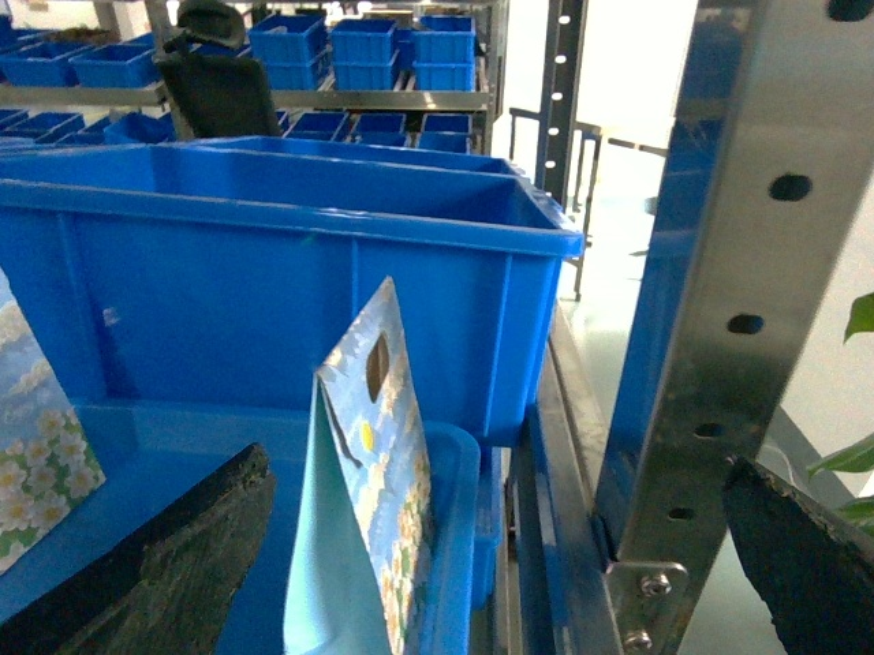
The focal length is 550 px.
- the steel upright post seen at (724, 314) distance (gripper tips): 13 centimeters.
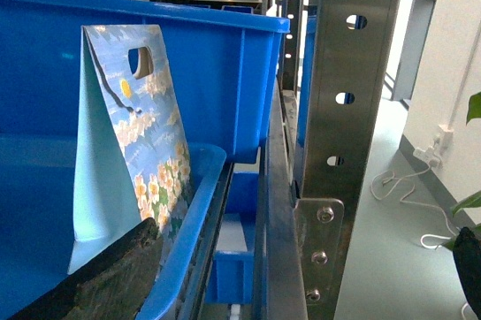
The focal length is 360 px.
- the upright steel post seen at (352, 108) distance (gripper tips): 15 centimeters.
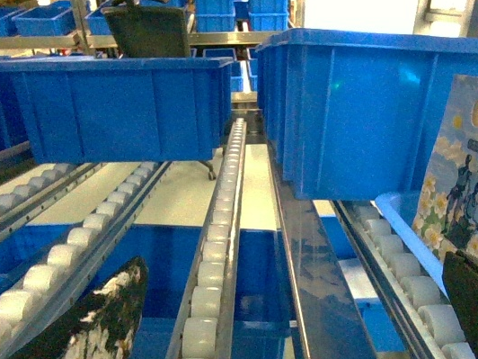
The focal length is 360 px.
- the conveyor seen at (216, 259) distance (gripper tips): 25 centimeters.
